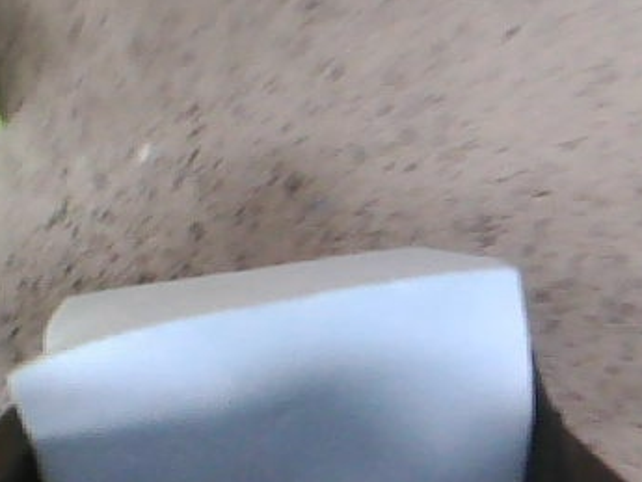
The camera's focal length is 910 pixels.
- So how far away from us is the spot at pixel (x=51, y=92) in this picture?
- 220 mm
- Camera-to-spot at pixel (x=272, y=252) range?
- 225 mm
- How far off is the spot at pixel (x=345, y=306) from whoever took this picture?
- 99 mm
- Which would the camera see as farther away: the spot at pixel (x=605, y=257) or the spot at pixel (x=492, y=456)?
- The spot at pixel (x=605, y=257)
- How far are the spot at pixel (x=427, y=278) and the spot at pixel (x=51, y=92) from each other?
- 147 mm
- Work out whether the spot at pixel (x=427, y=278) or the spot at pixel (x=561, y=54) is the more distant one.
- The spot at pixel (x=561, y=54)
